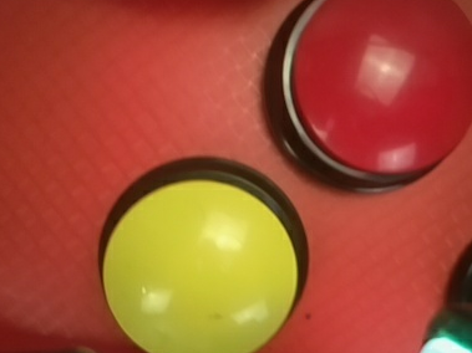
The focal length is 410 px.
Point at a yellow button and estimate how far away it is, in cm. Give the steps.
Pixel: (199, 264)
Edge pixels: (139, 200), (261, 346)
Size in the image = √((261 − 139)² + (346 − 200)²) = 190 px
True size ≈ 6.8 cm
Distance from the camera = focal length × true size / size in the image = 410 × 6.8 / 190 = 14.7 cm
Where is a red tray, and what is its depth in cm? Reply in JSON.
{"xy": [64, 71], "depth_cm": 16.0}
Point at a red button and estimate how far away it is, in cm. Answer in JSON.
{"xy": [385, 71], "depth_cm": 13.7}
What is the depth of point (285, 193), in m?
0.176
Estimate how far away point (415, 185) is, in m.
0.182
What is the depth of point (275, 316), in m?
0.148
